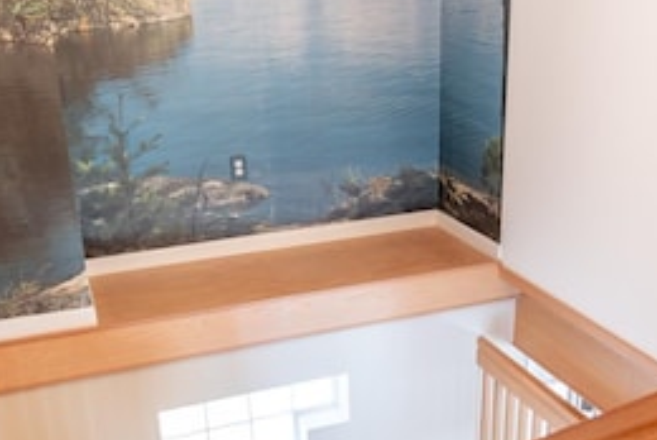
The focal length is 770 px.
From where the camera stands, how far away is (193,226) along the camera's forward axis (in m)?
3.97

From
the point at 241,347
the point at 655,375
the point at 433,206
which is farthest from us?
the point at 433,206

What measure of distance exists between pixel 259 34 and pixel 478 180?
4.32 ft

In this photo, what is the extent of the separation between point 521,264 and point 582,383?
62 centimetres

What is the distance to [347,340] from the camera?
3.75m

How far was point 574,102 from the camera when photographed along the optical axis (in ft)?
10.1

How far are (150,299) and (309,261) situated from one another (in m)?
0.84

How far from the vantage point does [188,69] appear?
3770mm

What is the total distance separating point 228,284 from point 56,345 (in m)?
0.86

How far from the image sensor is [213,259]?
403 cm

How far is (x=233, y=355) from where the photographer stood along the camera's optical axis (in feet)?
11.7

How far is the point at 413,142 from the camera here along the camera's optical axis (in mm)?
4245

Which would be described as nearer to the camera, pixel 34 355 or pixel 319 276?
pixel 34 355

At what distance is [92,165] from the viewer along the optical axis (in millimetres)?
3705

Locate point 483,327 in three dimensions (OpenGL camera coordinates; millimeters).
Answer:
(803, -560, -3903)

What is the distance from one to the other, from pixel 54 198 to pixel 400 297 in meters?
1.64

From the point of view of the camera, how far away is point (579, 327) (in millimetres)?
3199

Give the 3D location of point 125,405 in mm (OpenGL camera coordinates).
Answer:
(-916, -846, -3450)

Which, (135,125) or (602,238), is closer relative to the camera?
(602,238)

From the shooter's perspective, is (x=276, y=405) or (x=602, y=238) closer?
(x=602, y=238)

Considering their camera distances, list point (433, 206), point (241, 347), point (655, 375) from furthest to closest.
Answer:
point (433, 206) → point (241, 347) → point (655, 375)

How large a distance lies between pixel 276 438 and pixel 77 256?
1.42m

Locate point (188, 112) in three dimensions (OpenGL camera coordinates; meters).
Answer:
(-0.68, 0.51, -3.81)
